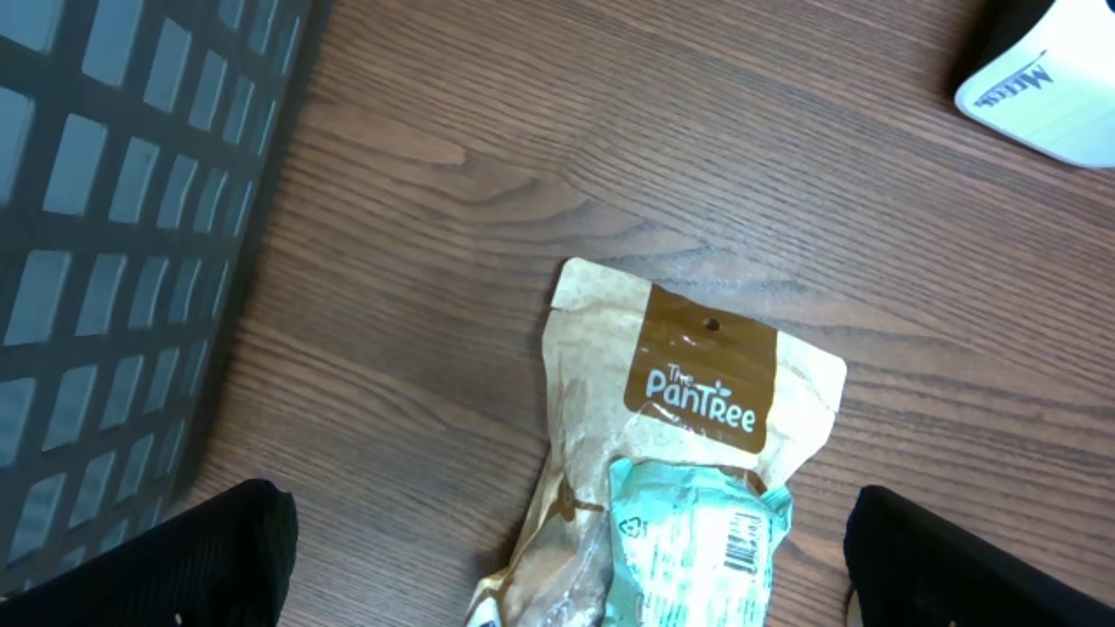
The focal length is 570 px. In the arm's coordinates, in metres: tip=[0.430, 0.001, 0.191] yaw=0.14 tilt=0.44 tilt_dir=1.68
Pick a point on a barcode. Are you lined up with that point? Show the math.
Barcode: pixel (744, 528)
Going straight down, the gripper lands at: (552, 382)
Error right in the image ≈ 0.081 m
Error up in the image ≈ -0.058 m
Image right, in the arm's axes = (cos(yaw), sin(yaw)) = (cos(0.14), sin(0.14)) = (0.990, 0.140)
Image up, in the arm's axes = (-sin(yaw), cos(yaw)) = (-0.140, 0.990)
Move = error right × image right + error up × image up = 0.081 × (0.990, 0.140) + (-0.058) × (-0.140, 0.990) = (0.088, -0.046) m
New position = tip + move = (0.430, 0.001) + (0.088, -0.046) = (0.518, -0.045) m
Length of the move = √(0.088² + (-0.046)²) = 0.099 m
Lined up (within 0.02 m)? 0.099 ≥ 0.02, so no
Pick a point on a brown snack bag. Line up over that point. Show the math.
Brown snack bag: pixel (683, 385)
Going straight down, the gripper lands at: (552, 382)
Error right in the image ≈ 0.060 m
Error up in the image ≈ 0.000 m
Image right, in the arm's axes = (cos(yaw), sin(yaw)) = (cos(0.14), sin(0.14)) = (0.990, 0.140)
Image up, in the arm's axes = (-sin(yaw), cos(yaw)) = (-0.140, 0.990)
Move = error right × image right + error up × image up = 0.060 × (0.990, 0.140) + 0.000 × (-0.140, 0.990) = (0.059, 0.008) m
New position = tip + move = (0.430, 0.001) + (0.059, 0.008) = (0.489, 0.009) m
Length of the move = √(0.059² + 0.008²) = 0.060 m
Lined up already (within 0.02 m)? 0.060 ≥ 0.02, so no
